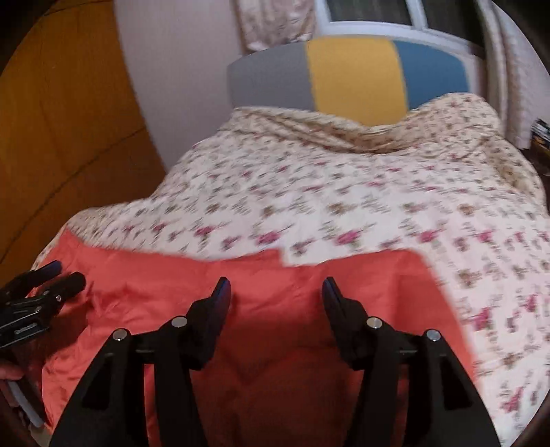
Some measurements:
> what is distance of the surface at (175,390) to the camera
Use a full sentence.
Relative to the camera, the surface at (175,390) sits at a depth of 4.1 centimeters.
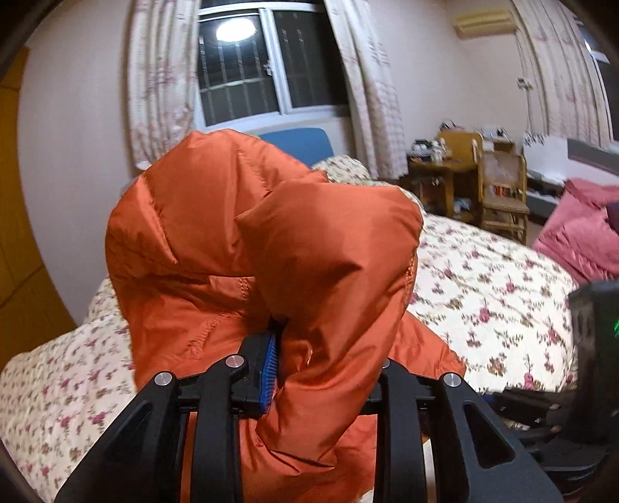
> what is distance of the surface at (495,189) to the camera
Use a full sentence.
Relative to the camera, the surface at (495,189) sits at a depth of 132.1 centimeters.
